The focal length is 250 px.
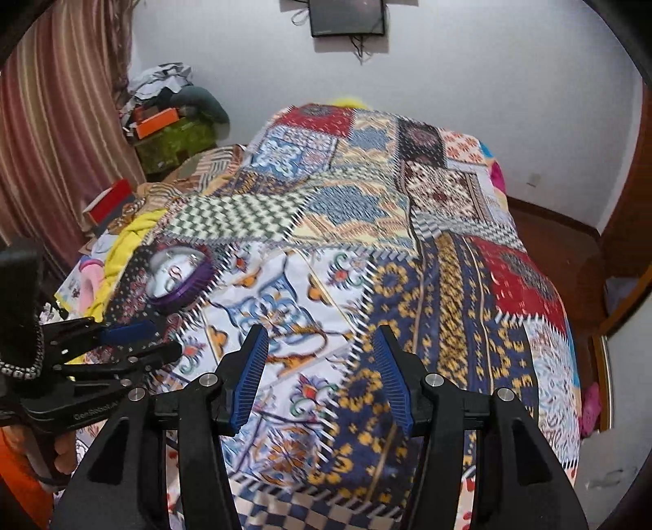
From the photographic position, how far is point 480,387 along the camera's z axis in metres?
0.14

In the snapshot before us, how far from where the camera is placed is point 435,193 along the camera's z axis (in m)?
0.53

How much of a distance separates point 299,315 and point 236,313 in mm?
76

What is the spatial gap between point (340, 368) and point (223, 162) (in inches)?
41.68

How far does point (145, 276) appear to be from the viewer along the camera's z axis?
34.5 cm

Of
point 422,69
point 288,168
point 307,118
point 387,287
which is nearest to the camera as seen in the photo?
point 387,287

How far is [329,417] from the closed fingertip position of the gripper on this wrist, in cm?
10.0

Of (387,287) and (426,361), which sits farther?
(387,287)

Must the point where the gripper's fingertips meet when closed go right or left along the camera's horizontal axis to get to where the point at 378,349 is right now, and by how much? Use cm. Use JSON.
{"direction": "right", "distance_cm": 2.7}

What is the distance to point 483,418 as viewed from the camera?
58 mm

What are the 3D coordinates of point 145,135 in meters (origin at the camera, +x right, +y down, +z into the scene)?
(-1.066, -0.825, 1.122)

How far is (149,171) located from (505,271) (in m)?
2.02

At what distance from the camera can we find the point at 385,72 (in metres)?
1.03

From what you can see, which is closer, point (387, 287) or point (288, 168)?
point (387, 287)

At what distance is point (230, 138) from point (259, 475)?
1972 millimetres

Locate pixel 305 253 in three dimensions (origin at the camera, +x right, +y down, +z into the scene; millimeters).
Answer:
(-15, -19, 305)

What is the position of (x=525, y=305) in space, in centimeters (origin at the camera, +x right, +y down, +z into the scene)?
(22.9, 3.9, 20.5)

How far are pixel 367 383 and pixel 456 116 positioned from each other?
59.99 inches

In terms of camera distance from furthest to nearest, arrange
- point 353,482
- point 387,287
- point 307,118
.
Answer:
1. point 307,118
2. point 387,287
3. point 353,482

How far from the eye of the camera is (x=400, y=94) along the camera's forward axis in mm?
1113

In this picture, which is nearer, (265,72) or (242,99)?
(265,72)

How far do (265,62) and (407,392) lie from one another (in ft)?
5.65

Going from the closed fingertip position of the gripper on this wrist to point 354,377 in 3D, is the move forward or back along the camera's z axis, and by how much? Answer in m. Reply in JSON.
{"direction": "forward", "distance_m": 0.075}

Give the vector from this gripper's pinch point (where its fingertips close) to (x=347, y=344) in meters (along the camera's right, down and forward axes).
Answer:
(0.030, 0.041, 0.123)

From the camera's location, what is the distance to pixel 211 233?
379 millimetres

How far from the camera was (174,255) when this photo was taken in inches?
13.40

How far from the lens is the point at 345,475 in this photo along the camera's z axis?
0.421 feet
